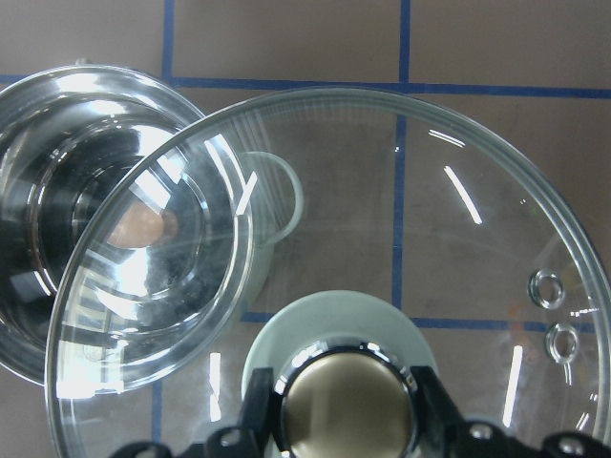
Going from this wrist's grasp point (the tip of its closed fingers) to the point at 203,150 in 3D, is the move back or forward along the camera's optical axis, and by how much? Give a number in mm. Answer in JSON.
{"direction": "forward", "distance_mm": 56}

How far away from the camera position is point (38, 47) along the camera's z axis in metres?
0.453

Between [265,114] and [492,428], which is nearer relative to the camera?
[492,428]

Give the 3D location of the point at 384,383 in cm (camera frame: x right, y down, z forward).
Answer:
(2.3, 4.9, 13.7)

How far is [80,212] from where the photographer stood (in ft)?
1.366

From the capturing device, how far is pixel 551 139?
1.472 ft

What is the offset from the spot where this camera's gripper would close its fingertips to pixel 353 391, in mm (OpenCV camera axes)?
(2, -8, -22)

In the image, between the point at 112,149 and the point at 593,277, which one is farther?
the point at 112,149

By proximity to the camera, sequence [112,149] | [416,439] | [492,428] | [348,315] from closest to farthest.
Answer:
[492,428], [416,439], [348,315], [112,149]

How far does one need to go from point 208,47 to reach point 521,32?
32.0 cm

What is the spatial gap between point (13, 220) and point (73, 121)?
4.00 inches

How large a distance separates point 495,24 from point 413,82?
0.102 meters

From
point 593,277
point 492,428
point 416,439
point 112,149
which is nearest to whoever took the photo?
point 492,428

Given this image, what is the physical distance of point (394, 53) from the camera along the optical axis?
1.475 feet

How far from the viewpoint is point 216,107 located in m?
0.453

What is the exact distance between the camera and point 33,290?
38.2cm

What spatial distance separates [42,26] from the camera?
453 mm

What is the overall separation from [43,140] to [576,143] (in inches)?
19.77

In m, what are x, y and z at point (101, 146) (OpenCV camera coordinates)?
(-0.189, -0.072, 0.398)

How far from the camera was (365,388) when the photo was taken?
0.452 feet

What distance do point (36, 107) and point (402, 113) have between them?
0.292 meters

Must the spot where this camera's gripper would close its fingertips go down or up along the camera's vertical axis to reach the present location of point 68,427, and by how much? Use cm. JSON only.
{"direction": "down", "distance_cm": 2.6}

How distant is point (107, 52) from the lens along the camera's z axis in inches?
17.83

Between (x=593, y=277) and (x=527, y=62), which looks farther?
(x=527, y=62)

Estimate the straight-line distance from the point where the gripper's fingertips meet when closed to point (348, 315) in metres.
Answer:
0.027

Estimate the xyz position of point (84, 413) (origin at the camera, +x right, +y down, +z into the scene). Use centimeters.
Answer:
(-10.0, 8.3, 19.4)

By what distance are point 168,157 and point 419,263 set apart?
247mm
